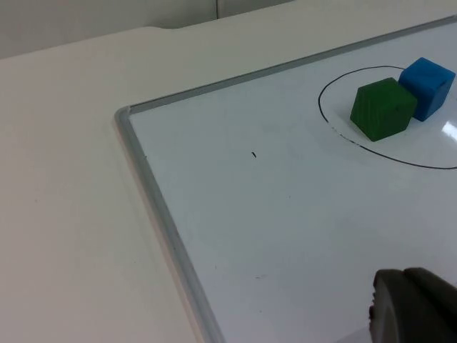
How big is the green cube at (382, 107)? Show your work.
Real size ≈ 7.6 cm
Endpoints: (362, 87), (404, 129)
Apparent size = √((404 - 362)² + (129 - 87)²) = 59 px
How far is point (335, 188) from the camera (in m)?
0.489
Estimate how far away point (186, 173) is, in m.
0.507
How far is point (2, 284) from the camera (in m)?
0.415
